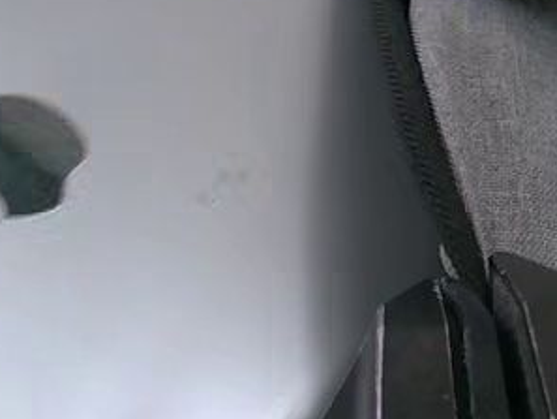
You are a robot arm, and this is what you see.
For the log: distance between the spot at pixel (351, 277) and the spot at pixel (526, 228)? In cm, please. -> The segment joining the spot at pixel (351, 277) and the spot at pixel (526, 228) has a length of 2.6 cm.
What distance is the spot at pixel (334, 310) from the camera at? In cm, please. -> The z-distance from the camera to the spot at pixel (334, 310) is 10.7 cm.
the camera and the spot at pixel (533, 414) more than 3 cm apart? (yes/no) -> yes
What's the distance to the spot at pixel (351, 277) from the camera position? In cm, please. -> Measured from the camera, the spot at pixel (351, 277) is 10.9 cm away.
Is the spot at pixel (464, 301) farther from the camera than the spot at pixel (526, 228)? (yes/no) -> no
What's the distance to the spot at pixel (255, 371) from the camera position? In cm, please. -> From where the picture was taken, the spot at pixel (255, 371) is about 10.0 cm away.
